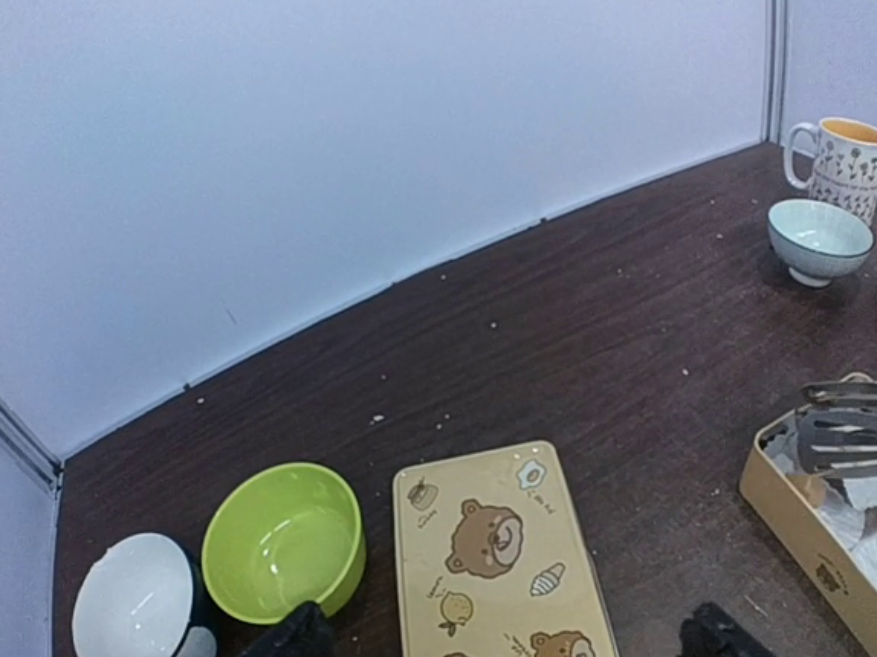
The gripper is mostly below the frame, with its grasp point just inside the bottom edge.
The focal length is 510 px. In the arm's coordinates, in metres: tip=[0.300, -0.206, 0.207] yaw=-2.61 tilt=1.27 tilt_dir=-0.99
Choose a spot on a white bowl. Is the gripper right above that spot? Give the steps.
White bowl: at (135, 630)
Where the gripper would land: below the image
Gap right in the image: about -0.288 m
Gap up in the image: about 0.039 m
Image right, in the arm's axes = (cos(yaw), sin(yaw)) = (cos(-2.61), sin(-2.61)) = (-0.862, -0.507)
Image up, in the arm's axes = (-sin(yaw), cos(yaw)) = (0.507, -0.862)
Move = gap right * image right + gap up * image up = -0.288 * (-0.862, -0.507) + 0.039 * (0.507, -0.862) = (0.268, 0.112) m
New position = tip + move = (0.300, -0.206) + (0.268, 0.112) = (0.568, -0.094) m
Distance to move = sqrt(0.268^2 + 0.112^2) = 0.290 m
Lined up (within 0.02 m)? 0.290 >= 0.02, so no
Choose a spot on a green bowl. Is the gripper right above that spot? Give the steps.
Green bowl: at (283, 541)
Where the gripper would land: below the image
Gap right in the image: about -0.185 m
Gap up in the image: about 0.125 m
Image right, in the arm's axes = (cos(yaw), sin(yaw)) = (cos(-2.61), sin(-2.61)) = (-0.862, -0.507)
Image up, in the arm's axes = (-sin(yaw), cos(yaw)) = (0.507, -0.862)
Move = gap right * image right + gap up * image up = -0.185 * (-0.862, -0.507) + 0.125 * (0.507, -0.862) = (0.223, -0.014) m
New position = tip + move = (0.300, -0.206) + (0.223, -0.014) = (0.523, -0.220) m
Distance to move = sqrt(0.223^2 + (-0.014)^2) = 0.223 m
Lined up (within 0.02 m)? 0.223 >= 0.02, so no
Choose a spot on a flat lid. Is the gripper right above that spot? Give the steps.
Flat lid: at (504, 538)
Where the gripper would land: below the image
Gap right in the image: about -0.030 m
Gap up in the image: about 0.124 m
Image right, in the arm's axes = (cos(yaw), sin(yaw)) = (cos(-2.61), sin(-2.61)) = (-0.862, -0.507)
Image up, in the arm's axes = (-sin(yaw), cos(yaw)) = (0.507, -0.862)
Move = gap right * image right + gap up * image up = -0.030 * (-0.862, -0.507) + 0.124 * (0.507, -0.862) = (0.089, -0.092) m
New position = tip + move = (0.300, -0.206) + (0.089, -0.092) = (0.389, -0.298) m
Distance to move = sqrt(0.089^2 + (-0.092)^2) = 0.128 m
Lined up (within 0.02 m)? 0.128 >= 0.02, so no
